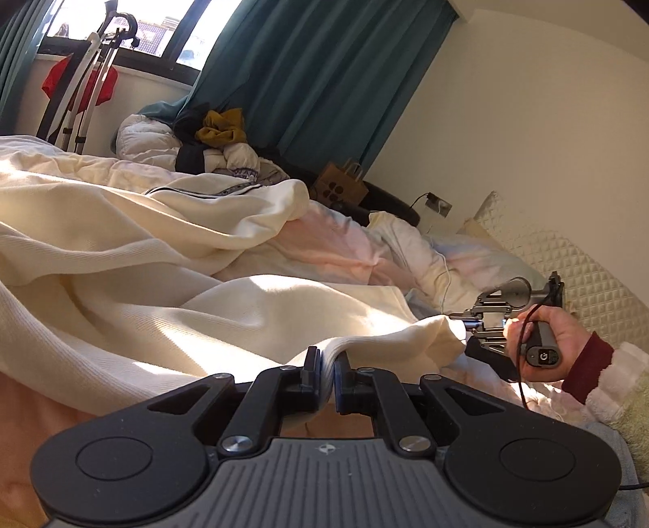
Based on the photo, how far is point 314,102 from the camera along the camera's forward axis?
5.261ft

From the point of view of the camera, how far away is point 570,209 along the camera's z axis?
1.156m

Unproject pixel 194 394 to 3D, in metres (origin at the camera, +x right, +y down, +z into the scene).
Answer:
(-0.040, 0.034, 0.081)

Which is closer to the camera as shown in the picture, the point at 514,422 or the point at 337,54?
the point at 514,422

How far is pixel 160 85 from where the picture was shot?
3.666ft

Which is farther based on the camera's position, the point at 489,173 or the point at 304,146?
the point at 304,146

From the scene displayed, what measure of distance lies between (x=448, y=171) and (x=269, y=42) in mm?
1295

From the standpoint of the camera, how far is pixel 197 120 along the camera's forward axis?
1.076 metres

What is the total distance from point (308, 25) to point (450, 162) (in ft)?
3.936

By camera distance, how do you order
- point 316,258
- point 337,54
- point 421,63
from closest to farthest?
point 316,258, point 337,54, point 421,63

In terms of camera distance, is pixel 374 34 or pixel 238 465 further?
pixel 374 34

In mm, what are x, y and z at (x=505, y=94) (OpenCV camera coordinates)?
(1137, -1207, 1393)

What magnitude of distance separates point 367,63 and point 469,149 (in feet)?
2.866

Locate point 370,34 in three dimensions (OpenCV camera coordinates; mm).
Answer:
(277, -1601, 1438)

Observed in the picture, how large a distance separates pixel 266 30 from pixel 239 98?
1.357 ft

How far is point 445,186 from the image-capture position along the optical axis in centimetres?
168.8

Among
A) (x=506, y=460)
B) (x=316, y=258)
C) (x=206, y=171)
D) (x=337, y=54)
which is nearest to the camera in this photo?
(x=506, y=460)

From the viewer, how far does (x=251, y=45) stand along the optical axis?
1143 mm

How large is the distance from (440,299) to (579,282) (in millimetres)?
922

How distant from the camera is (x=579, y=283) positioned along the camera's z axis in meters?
1.034

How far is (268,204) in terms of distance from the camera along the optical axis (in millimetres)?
564

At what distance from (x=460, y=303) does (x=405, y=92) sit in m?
1.848

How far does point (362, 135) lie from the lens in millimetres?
1927
